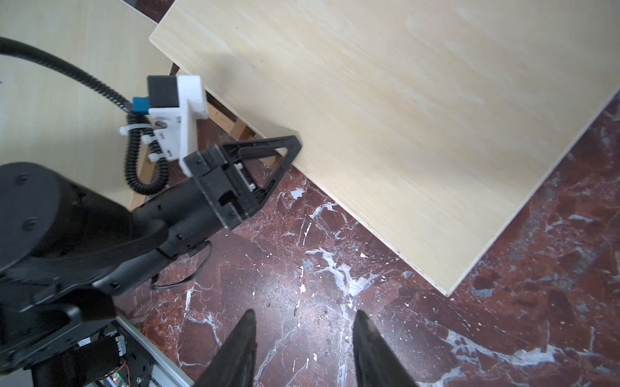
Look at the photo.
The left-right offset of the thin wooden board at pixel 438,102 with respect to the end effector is 131 mm right.
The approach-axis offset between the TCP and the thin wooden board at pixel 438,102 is 168 mm.
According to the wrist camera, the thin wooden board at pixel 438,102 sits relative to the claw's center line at 68 mm up.
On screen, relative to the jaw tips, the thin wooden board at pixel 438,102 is higher.
